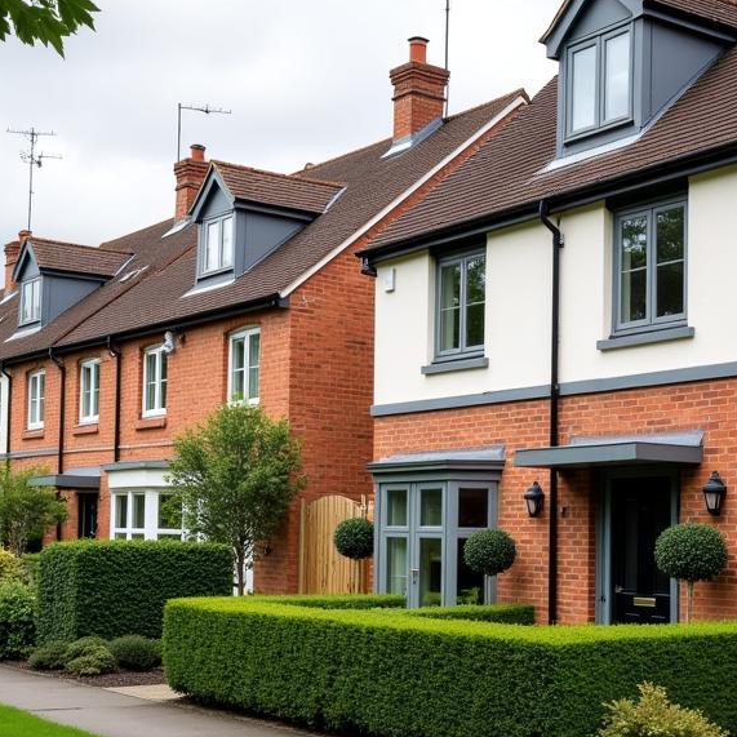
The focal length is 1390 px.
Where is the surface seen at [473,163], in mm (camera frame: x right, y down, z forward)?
(1580, -3101, 21002)

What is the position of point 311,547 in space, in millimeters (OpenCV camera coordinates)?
(-922, 2936, 22960)

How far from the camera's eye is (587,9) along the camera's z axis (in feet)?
56.5

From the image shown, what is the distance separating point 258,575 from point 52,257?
1506cm

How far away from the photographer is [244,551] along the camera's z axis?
918 inches

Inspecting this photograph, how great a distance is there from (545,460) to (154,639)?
677cm

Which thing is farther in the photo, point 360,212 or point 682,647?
point 360,212

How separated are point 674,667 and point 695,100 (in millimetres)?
7711

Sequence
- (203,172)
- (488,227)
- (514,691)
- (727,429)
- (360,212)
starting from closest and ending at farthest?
(514,691)
(727,429)
(488,227)
(360,212)
(203,172)

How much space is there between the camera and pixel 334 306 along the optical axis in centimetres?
2408

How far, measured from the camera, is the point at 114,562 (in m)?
19.7

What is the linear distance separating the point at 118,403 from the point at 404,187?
8393 mm

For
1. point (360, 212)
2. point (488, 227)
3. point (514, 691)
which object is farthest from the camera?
point (360, 212)

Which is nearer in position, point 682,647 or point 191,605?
point 682,647

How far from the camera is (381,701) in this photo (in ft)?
40.6

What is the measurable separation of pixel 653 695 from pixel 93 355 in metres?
22.1

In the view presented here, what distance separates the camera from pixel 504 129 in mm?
21807

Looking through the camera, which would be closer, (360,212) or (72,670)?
(72,670)

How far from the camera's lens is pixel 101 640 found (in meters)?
18.9

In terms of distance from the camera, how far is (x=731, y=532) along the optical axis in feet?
46.2

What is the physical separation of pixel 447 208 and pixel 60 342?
14.9 m

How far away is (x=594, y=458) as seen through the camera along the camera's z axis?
15032mm

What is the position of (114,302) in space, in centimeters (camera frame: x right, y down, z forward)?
(-583, -152, 3261)
